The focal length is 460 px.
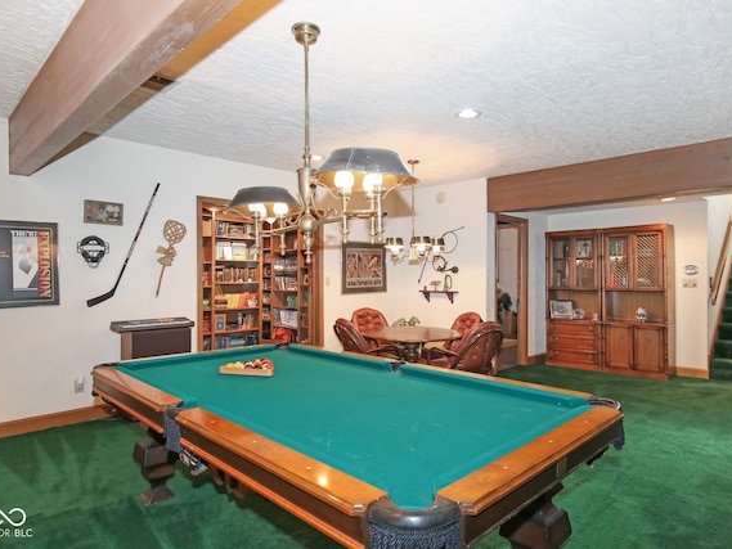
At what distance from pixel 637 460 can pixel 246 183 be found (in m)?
4.50

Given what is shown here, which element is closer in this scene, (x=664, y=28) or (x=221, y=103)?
(x=664, y=28)

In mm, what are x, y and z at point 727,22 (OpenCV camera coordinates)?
(1750, -1220, 2168)

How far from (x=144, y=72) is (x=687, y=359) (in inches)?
270

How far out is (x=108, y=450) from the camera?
3423mm

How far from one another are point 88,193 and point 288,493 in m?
3.84

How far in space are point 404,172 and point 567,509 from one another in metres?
2.11

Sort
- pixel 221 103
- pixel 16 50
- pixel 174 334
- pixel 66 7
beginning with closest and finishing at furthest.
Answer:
1. pixel 66 7
2. pixel 16 50
3. pixel 221 103
4. pixel 174 334

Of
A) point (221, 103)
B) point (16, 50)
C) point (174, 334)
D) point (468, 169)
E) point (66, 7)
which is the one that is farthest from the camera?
point (468, 169)

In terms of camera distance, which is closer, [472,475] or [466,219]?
[472,475]

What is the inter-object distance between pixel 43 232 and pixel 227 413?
3100 mm

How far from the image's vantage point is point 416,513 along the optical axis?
1.05m

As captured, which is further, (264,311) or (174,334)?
(264,311)

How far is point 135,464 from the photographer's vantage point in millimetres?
3151

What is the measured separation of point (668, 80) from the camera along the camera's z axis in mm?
2819

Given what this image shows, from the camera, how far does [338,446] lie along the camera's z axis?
59.9 inches

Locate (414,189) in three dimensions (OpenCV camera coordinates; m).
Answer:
(0.71, -1.23, 6.59)

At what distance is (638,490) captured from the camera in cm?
277

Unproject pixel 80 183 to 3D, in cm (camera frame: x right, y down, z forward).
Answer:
(-251, -80, 408)

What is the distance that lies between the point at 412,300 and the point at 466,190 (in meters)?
1.72

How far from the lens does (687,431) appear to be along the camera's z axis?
3.80 m

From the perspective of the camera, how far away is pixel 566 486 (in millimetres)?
2827

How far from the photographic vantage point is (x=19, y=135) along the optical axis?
3.37 meters
